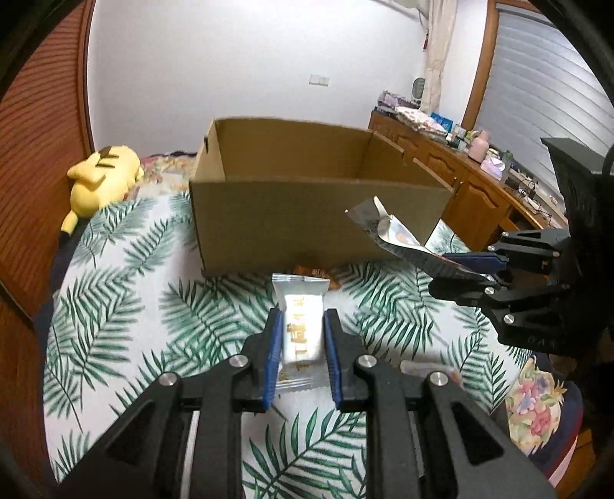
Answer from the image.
- Please compare the spot at pixel (487, 321) and the spot at pixel (232, 88) and say which is nearer to the camera.
- The spot at pixel (487, 321).
- If I'm looking through this camera, how far away is the spot at pixel (263, 100)?
- 158.6 cm.
- Distance from camera: which is greater, the spot at pixel (276, 451) or the spot at pixel (463, 143)?
- The spot at pixel (463, 143).
- What's the distance to the spot at pixel (228, 342) from the camera position?
- 20.4 cm.
- Range to the spot at pixel (130, 100)?
- 113.5 cm.
- Please determine how far apart the spot at pixel (228, 342) and the spot at pixel (487, 321) are.
- 35.1 cm.
